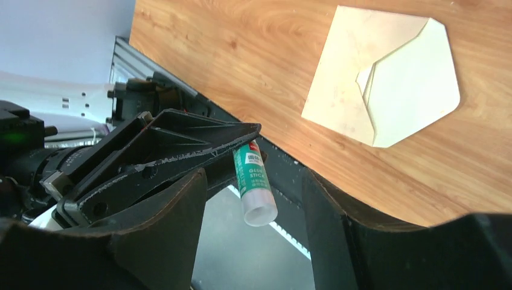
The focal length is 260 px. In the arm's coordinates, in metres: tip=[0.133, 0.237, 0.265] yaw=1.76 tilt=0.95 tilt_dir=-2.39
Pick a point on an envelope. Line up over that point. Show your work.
Envelope: pixel (384, 87)
Going straight down, the gripper lands at: (259, 169)
Error right in the picture ~ 0.025 m
Error up in the picture ~ 0.066 m
Picture right, in the arm's axes = (cos(yaw), sin(yaw)) = (cos(1.76), sin(1.76)) = (-0.188, 0.982)
Picture up, in the arm's axes = (-sin(yaw), cos(yaw)) = (-0.982, -0.188)
Move = error right * picture right + error up * picture up = 0.025 * (-0.188, 0.982) + 0.066 * (-0.982, -0.188) = (-0.070, 0.012) m
Goal = tip + move = (0.133, 0.237) + (-0.070, 0.012) = (0.063, 0.249) m
Distance to move = sqrt((-0.070)**2 + 0.012**2) = 0.071 m
Lined up before the move (within 0.02 m)? 0.071 >= 0.02, so no
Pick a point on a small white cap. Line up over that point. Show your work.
Small white cap: pixel (258, 202)
Going straight down, the gripper lands at: (259, 169)
Error right in the picture ~ 0.009 m
Error up in the picture ~ -0.015 m
Picture right, in the arm's axes = (cos(yaw), sin(yaw)) = (cos(1.76), sin(1.76)) = (-0.188, 0.982)
Picture up, in the arm's axes = (-sin(yaw), cos(yaw)) = (-0.982, -0.188)
Move = error right * picture right + error up * picture up = 0.009 * (-0.188, 0.982) + (-0.015) * (-0.982, -0.188) = (0.013, 0.012) m
Goal = tip + move = (0.133, 0.237) + (0.013, 0.012) = (0.146, 0.249) m
Distance to move = sqrt(0.013**2 + 0.012**2) = 0.018 m
Lined up before the move (within 0.02 m)? 0.018 < 0.02, so yes
